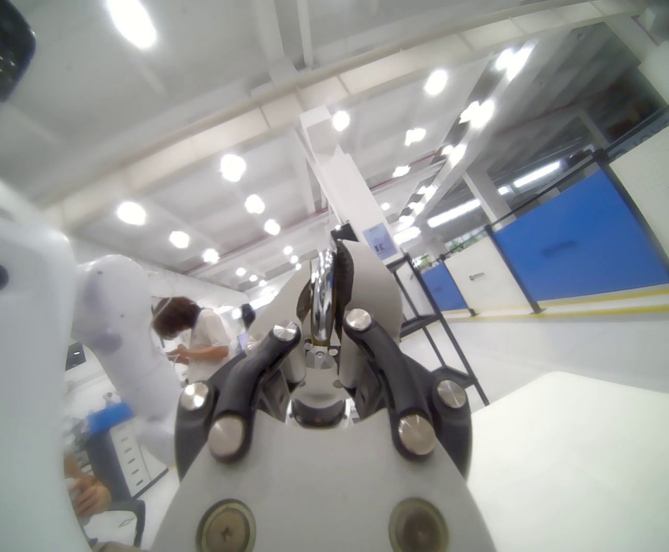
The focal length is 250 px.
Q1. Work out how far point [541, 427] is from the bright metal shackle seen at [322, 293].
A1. 56 cm

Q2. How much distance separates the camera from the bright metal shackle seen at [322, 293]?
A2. 12 cm

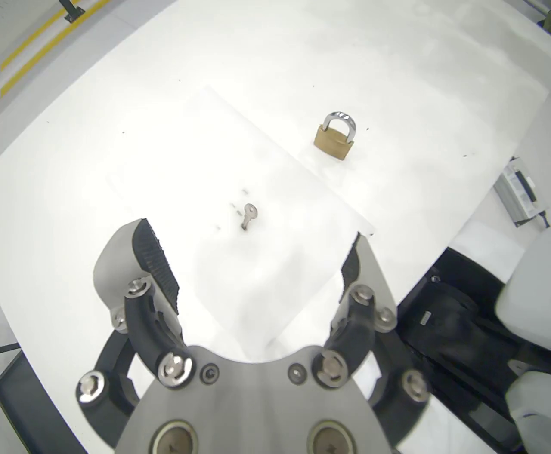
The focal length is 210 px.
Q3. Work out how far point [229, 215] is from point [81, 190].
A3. 22 cm

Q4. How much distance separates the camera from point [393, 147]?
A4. 26 cm

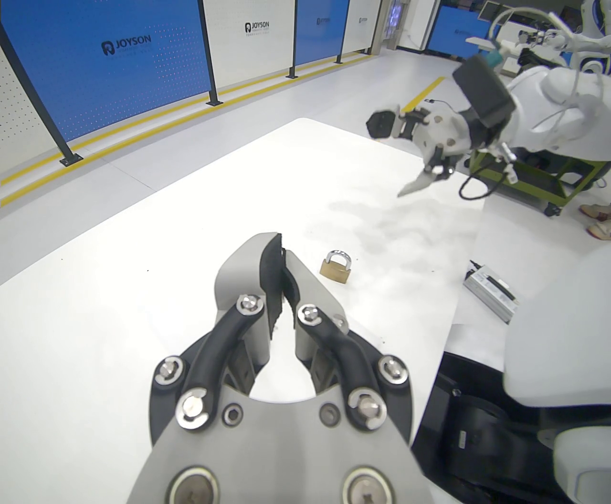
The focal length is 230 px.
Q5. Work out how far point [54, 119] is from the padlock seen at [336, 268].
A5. 217 cm

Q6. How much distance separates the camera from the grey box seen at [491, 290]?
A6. 111 cm

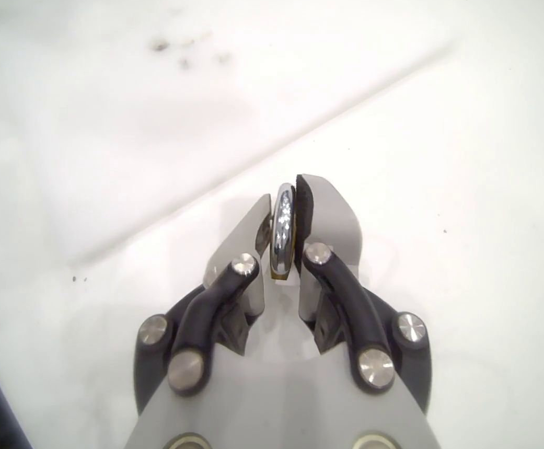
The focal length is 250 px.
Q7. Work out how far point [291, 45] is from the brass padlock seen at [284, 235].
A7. 16 cm

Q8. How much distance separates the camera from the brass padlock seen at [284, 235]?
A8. 9 cm

